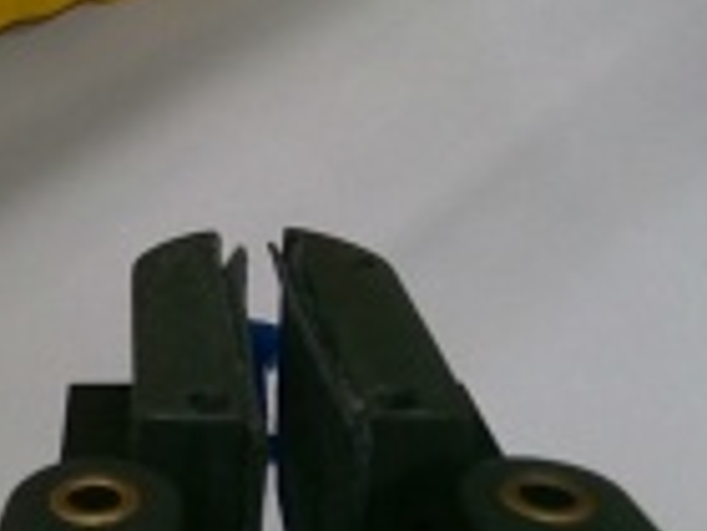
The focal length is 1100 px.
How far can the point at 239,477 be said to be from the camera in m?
0.070

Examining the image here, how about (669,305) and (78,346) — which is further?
(669,305)

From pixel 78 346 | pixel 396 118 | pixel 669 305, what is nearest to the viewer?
pixel 78 346

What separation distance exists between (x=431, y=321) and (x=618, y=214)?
63 millimetres

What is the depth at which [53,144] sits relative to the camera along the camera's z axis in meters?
0.281

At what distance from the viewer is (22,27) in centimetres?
30.5

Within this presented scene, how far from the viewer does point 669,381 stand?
27.0 centimetres

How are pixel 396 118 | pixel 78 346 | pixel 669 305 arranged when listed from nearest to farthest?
pixel 78 346 < pixel 669 305 < pixel 396 118

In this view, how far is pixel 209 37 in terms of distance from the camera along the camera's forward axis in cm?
31.5

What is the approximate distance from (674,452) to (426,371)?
0.198m

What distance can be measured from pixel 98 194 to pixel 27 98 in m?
0.039

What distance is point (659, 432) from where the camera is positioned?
26.1cm

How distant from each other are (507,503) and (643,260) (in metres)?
0.235

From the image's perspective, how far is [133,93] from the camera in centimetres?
29.7

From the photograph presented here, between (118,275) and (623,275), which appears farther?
(623,275)

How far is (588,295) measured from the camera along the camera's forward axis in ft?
0.921

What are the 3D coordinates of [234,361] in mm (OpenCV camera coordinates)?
(-8, 7, 75)

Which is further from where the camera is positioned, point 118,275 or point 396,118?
point 396,118

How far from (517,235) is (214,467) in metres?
0.226

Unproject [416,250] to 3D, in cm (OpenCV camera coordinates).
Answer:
(1.4, -0.4, 28.0)

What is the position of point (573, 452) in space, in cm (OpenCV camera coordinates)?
(4.6, 4.1, 25.4)

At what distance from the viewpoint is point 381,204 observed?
28.8 cm
